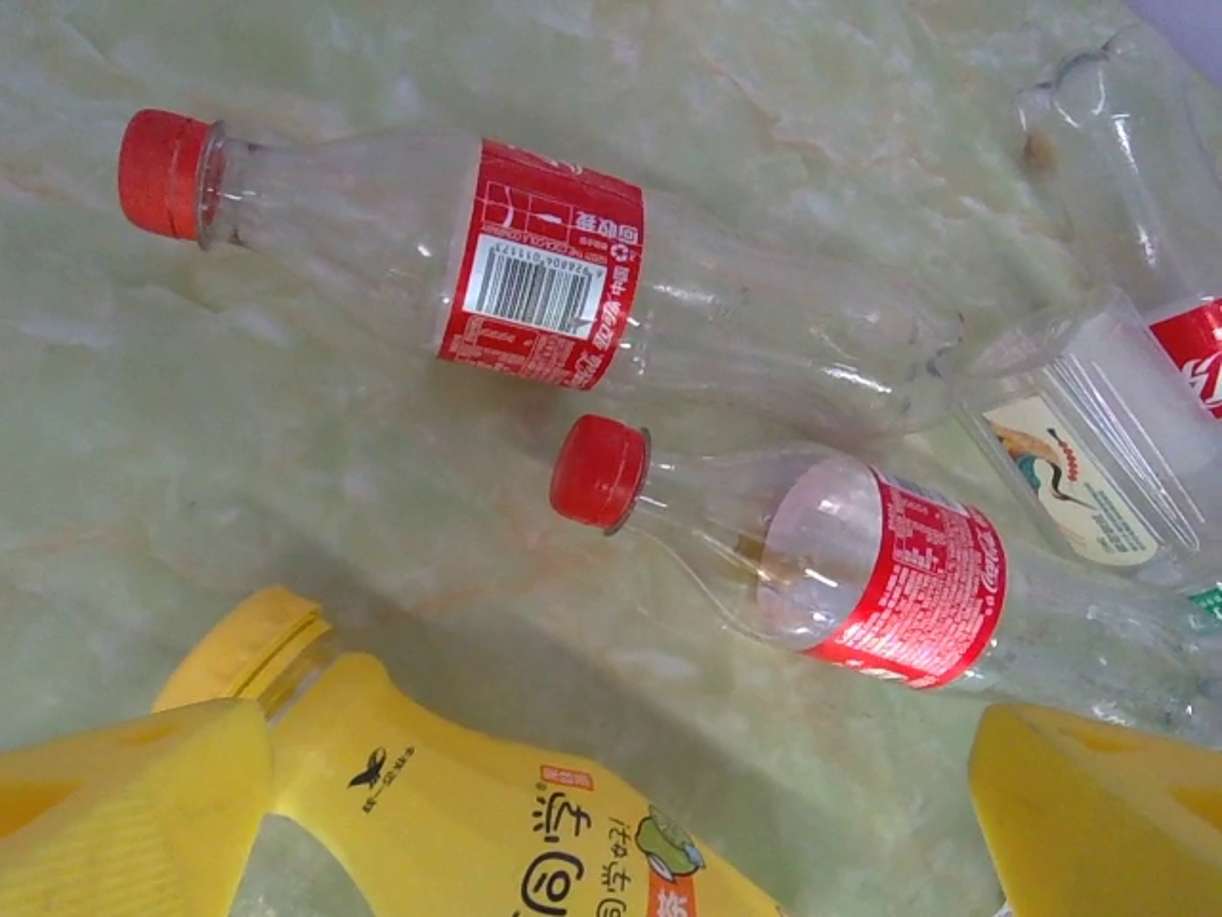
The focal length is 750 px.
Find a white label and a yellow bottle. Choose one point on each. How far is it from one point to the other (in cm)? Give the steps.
White label: pixel (1093, 514), depth ~ 27.7 cm
Yellow bottle: pixel (447, 820), depth ~ 16.3 cm
Offset across the image ~ 22.3 cm
Depth offset = 27.7 - 16.3 = 11.4 cm
Straight-line distance = sqrt(offset across the image**2 + depth offset**2) = sqrt(22.3**2 + 11.4**2) = 25.0 cm
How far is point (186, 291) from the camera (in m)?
0.214
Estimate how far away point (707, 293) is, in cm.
21.0
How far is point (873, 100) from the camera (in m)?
0.324
